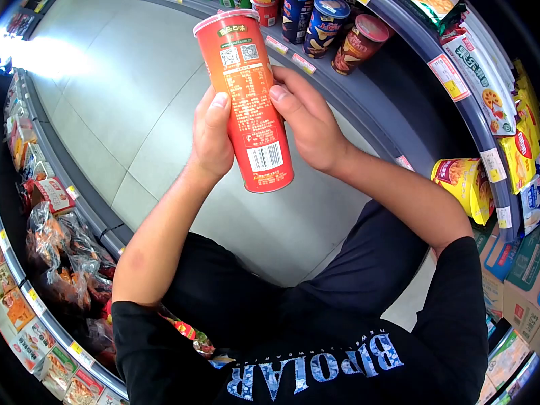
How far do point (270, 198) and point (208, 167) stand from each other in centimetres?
46.8

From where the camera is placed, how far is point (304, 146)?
0.203m

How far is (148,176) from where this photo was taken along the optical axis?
66.5 cm

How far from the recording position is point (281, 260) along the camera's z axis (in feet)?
2.390

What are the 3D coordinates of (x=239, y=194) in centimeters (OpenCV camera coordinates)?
(-10.1, -2.6, 68.7)

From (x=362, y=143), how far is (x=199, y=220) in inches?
24.63

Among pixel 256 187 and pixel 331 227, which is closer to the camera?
pixel 256 187

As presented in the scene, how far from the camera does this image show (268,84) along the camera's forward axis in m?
0.186

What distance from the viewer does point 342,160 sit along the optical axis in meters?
0.220

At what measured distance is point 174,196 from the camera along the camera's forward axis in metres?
0.240

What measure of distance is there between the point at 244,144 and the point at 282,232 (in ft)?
1.744

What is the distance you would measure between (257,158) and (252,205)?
1.562ft

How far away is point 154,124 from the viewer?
0.634 meters

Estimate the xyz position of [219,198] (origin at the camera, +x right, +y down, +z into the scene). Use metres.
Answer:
(-0.171, -0.016, 0.686)

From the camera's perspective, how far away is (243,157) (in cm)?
22.7

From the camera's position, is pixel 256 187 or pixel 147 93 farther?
pixel 147 93

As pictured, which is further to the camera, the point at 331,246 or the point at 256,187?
the point at 331,246

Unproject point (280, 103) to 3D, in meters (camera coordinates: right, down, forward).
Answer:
(0.011, -0.097, 0.187)

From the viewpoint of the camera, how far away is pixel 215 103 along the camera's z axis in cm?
18.0

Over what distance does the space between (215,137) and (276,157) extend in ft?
0.230

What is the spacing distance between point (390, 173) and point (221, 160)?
0.203 m
